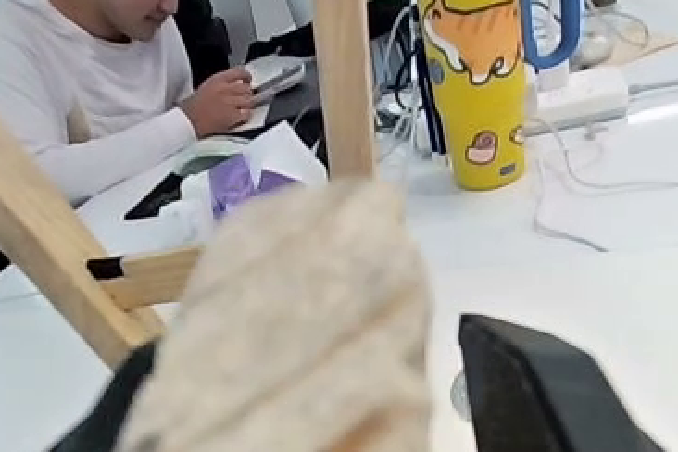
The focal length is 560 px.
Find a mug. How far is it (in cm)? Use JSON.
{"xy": [478, 47], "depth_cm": 46.3}
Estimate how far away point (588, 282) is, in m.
0.390
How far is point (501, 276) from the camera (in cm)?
42.6
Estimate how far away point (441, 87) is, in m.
0.500
